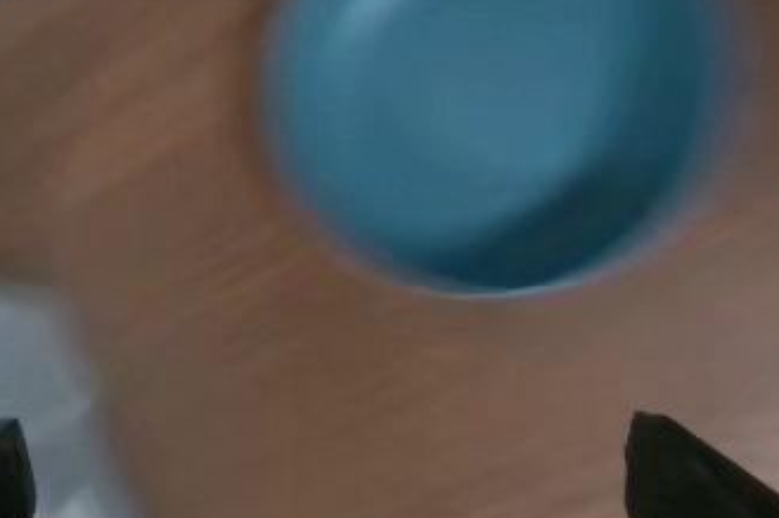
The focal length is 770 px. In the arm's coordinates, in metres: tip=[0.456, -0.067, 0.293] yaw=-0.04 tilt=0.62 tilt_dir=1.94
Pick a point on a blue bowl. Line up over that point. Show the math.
Blue bowl: at (498, 74)
Where the gripper would land: (475, 327)
Gap right in the image ≈ 0.015 m
Gap up in the image ≈ 0.128 m
Image right, in the arm's axes = (cos(yaw), sin(yaw)) = (cos(-0.04), sin(-0.04)) = (0.999, -0.040)
Image up, in the arm's axes = (-sin(yaw), cos(yaw)) = (0.040, 0.999)
Move = gap right * image right + gap up * image up = 0.015 * (0.999, -0.040) + 0.128 * (0.040, 0.999) = (0.020, 0.127) m
New position = tip + move = (0.456, -0.067) + (0.020, 0.127) = (0.476, 0.060) m
Distance to move = sqrt(0.020^2 + 0.127^2) = 0.129 m
Lined up before the move (within 0.02 m)? 0.129 >= 0.02, so no
